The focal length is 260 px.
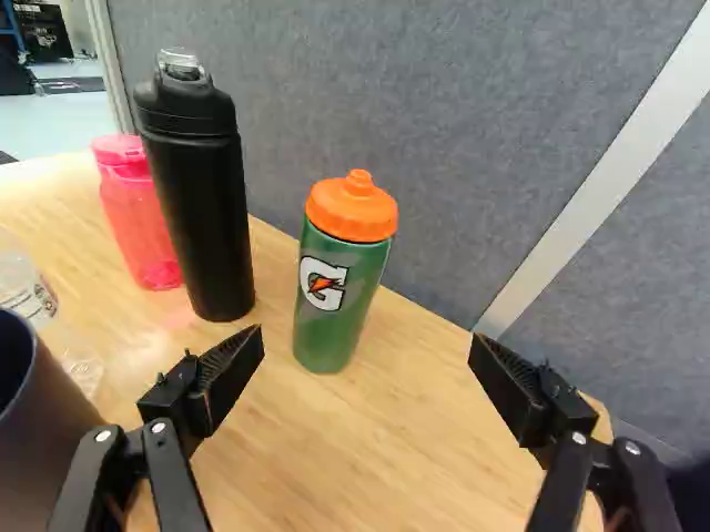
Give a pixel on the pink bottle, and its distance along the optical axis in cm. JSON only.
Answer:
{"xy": [139, 216], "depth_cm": 26.9}

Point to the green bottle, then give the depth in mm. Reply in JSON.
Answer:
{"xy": [341, 290], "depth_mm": 212}

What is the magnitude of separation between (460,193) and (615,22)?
7.49 inches

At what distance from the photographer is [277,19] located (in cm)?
33.7

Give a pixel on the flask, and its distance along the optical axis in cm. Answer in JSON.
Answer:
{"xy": [201, 212], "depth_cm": 22.9}

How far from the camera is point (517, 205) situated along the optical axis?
1.041 feet

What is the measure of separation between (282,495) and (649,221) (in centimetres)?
43.4

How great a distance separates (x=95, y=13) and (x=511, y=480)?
3.147 feet

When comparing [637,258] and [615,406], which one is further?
[615,406]

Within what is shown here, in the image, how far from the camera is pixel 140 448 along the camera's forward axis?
102 mm

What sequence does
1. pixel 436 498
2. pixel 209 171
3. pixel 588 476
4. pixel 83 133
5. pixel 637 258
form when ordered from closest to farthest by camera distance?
pixel 588 476, pixel 209 171, pixel 436 498, pixel 637 258, pixel 83 133

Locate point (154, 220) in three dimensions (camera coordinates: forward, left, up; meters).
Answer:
(0.277, 0.223, 0.061)

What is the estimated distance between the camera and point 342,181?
204mm

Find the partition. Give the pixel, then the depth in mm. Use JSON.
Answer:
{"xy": [422, 133], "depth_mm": 327}

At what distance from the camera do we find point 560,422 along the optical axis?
0.107 meters

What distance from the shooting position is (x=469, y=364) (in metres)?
0.183

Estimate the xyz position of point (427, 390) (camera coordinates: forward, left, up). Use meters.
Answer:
(0.315, -0.074, -0.134)

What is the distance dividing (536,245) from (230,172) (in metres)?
0.345

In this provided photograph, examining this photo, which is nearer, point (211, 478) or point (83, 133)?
point (211, 478)

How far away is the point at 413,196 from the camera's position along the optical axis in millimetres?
371

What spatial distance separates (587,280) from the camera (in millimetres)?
321
